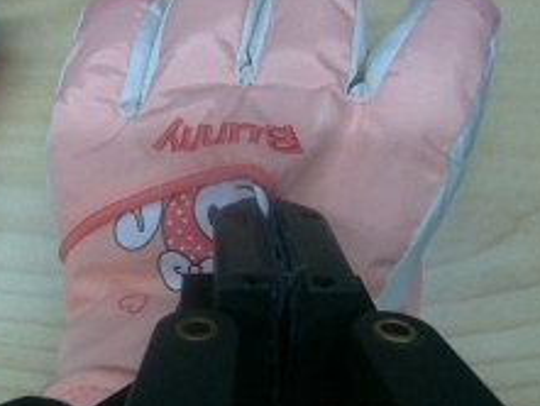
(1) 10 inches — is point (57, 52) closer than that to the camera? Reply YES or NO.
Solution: YES.
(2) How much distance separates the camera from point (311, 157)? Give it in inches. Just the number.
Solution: 5.1
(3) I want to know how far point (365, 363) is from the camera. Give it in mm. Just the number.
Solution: 69
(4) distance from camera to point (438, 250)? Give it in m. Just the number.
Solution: 0.178
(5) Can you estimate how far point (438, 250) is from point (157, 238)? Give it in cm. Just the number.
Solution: 9.9
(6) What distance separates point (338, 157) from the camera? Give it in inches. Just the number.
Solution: 5.2
